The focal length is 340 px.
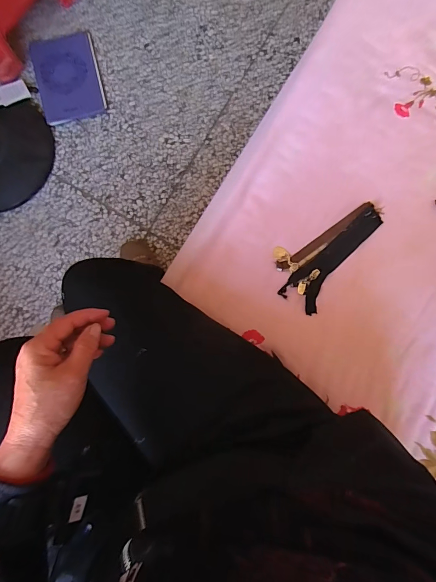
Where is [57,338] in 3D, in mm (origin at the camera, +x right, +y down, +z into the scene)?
(-150, 45, 320)

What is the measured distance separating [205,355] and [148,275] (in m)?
0.160

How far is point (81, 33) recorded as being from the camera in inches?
41.59

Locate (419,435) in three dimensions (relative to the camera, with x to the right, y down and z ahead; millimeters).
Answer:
(277, 199, 471)

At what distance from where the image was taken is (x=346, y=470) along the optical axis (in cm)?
31.4

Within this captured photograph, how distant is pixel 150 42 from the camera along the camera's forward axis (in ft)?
3.344

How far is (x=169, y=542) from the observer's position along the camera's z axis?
25.3 cm

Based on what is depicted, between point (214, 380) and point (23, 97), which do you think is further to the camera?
point (23, 97)

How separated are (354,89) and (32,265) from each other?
2.985 ft

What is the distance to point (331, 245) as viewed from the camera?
512 mm

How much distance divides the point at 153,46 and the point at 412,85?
80.9cm

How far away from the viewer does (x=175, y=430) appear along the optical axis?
396mm

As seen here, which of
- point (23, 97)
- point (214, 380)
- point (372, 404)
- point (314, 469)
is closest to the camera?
point (314, 469)

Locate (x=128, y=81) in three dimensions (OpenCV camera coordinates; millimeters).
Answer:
(-267, -623, 1023)

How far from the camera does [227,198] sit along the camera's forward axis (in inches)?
21.24

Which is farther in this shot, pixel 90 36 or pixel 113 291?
pixel 90 36

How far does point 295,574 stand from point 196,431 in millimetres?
202

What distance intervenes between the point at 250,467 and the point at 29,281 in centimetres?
90.3

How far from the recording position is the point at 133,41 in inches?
40.45

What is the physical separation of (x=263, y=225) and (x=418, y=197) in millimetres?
227

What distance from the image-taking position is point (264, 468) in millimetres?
324

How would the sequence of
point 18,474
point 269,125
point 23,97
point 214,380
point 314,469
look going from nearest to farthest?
point 18,474, point 314,469, point 214,380, point 269,125, point 23,97

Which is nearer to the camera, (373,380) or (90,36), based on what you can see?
(373,380)
